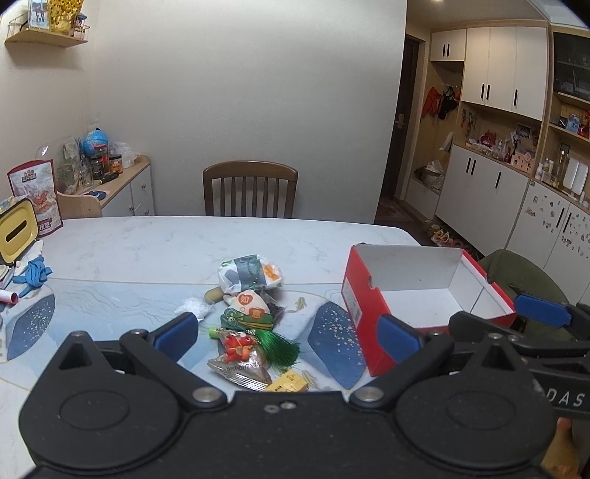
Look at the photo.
Query: At what distance from the camera does point 291,26 appear?
[1] 16.1 cm [2] 54.1 cm [3] 29.5 cm [4] 99.3 cm
Result: [4] 99.3 cm
Query: As seen in the photo, which lies farther from the camera: point 384,433 or point 77,122?
[1] point 384,433 [2] point 77,122
Result: [2] point 77,122
Query: What depth does the camera see point 457,296 at?
[1] 9.2 cm [2] 29.6 cm [3] 16.5 cm [4] 53.2 cm
Result: [4] 53.2 cm
Query: Let me know the depth of point 351,330.
[1] 45.3 cm [2] 76.2 cm
Result: [1] 45.3 cm
